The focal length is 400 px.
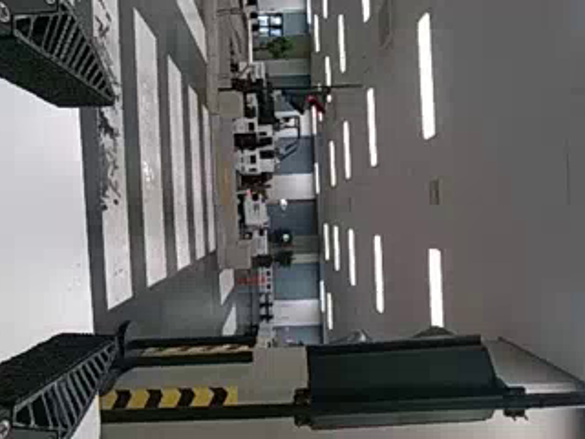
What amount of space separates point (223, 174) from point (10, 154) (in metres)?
6.889

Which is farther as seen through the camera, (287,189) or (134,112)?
(287,189)

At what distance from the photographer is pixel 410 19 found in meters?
4.697

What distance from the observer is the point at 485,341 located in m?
3.119

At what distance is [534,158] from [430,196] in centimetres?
175.4

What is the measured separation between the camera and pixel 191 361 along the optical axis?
224.0 cm

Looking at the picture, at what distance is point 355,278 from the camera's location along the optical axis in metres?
8.360

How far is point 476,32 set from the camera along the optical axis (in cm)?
325.2

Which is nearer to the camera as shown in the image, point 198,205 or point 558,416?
point 558,416

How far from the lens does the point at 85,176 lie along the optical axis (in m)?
2.151

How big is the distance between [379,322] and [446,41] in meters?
4.476

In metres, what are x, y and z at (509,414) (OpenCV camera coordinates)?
(0.803, 0.727, 1.538)

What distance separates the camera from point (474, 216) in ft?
11.206

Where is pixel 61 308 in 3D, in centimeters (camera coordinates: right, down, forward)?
(-34.6, 13.3, 56.7)

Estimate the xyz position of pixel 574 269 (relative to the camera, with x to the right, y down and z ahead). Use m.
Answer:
(1.558, 0.279, 2.311)

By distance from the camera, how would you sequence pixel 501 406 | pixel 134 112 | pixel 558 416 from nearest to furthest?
pixel 501 406 → pixel 558 416 → pixel 134 112

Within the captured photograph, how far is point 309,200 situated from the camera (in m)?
12.124

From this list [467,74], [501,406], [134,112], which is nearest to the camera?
[501,406]

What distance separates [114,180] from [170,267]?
1.452 m

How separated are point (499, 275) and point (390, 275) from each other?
3037 millimetres

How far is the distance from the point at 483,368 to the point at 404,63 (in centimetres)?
424.2

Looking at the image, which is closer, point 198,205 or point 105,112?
point 105,112

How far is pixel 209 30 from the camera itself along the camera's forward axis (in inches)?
253.87
